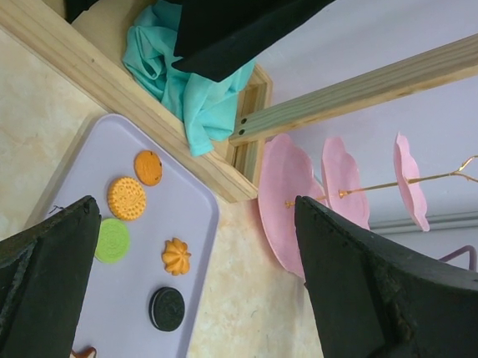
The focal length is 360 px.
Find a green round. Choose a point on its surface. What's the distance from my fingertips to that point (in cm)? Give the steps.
Where the fingertips would meet: at (196, 204), depth ≈ 14.9 cm
Green round: at (115, 239), depth ≈ 37.6 cm
Ahead = object depth - fingertip depth = 37.6 - 14.9 = 22.7 cm
Right of the fingertips ≈ -8.4 cm
Down from the fingertips ≈ 6.6 cm
Total distance = √(ahead² + right² + down²) = √(22.7² + (-8.4)² + 6.6²) = 25.1 cm
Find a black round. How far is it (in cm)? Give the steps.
Position in the image: (167, 307)
Edges: (167, 287), (167, 330)
Size in pixels = 330 - 287 = 43 px
True size ≈ 4.6 cm
Depth = focal length × true size / size in pixels = 360 × 4.6 / 43 = 38.5 cm
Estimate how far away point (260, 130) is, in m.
0.541
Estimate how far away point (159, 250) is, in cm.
42.3
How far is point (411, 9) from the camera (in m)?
0.490
